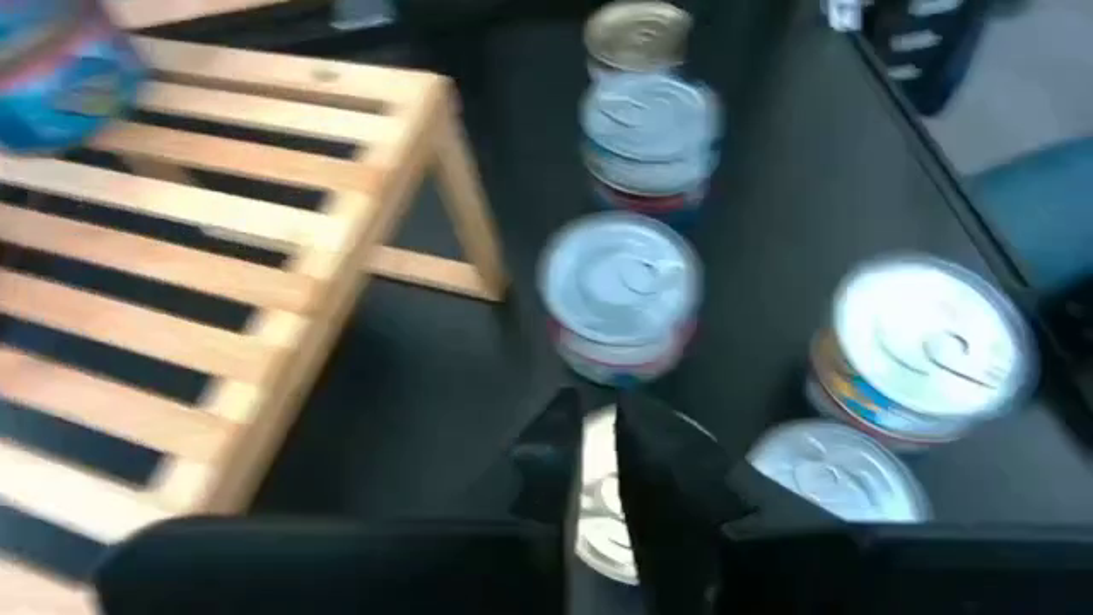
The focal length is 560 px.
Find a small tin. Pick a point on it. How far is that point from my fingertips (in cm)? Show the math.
Where the fingertips would meet: pixel (602, 408), depth ≈ 11.0 cm
Small tin: pixel (620, 270), depth ≈ 30.8 cm
Forward = object depth − fingertip depth = 30.8 − 11.0 = 19.8 cm
Right of the fingertips ≈ 2.8 cm
Down from the fingertips ≈ -4.2 cm
Distance = √(forward² + right² + down²) = √(19.8² + 2.8² + (-4.2)²) = 20.4 cm
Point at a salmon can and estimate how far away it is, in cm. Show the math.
Location: (924, 351)
Edge pixels: (886, 441), (967, 270)
Apparent size = √((967 − 886)² + (441 − 270)²) = 189 px
Real size ≈ 9.3 cm
Distance = focal length × real size / apparent size = 560 × 9.3 / 189 = 27.6 cm
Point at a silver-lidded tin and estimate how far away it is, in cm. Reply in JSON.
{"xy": [636, 31], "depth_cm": 43.3}
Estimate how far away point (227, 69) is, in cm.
25.8
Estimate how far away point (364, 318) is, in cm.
38.2
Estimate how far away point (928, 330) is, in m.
0.261
